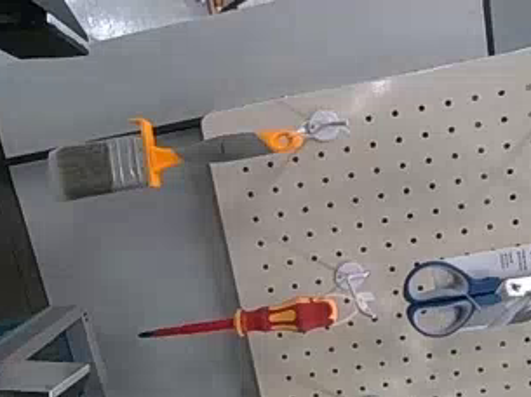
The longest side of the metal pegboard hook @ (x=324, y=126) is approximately 2.0 inches.
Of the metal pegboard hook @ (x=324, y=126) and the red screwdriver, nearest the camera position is the red screwdriver.
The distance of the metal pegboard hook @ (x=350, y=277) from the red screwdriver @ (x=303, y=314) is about 4.1 inches.
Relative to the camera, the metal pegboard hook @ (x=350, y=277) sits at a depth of 17.3 inches.
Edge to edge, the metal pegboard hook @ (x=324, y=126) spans 1.3 inches.
